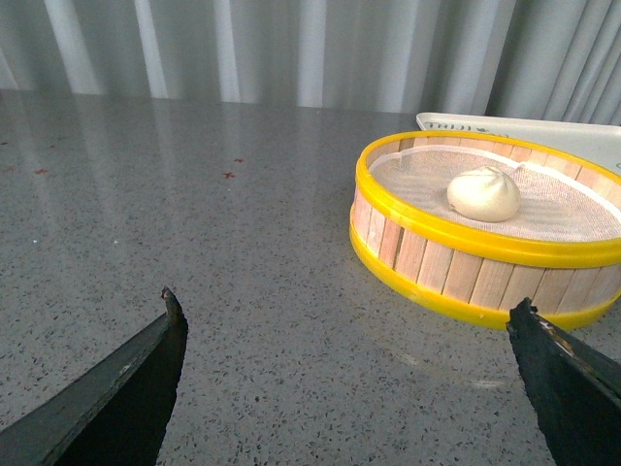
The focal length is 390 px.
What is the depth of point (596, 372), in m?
0.074
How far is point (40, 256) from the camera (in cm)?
29.8
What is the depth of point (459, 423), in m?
0.194
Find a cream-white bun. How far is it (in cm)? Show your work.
Location: (483, 193)
Edges: (483, 166), (483, 220)
Span in pixels = 220 − 166 = 54 px
Actual span ≈ 4.5 cm
Distance = focal length × actual span / span in pixels = 390 × 4.5 / 54 = 32.5 cm
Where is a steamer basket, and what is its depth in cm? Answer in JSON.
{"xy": [467, 272], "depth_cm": 24.2}
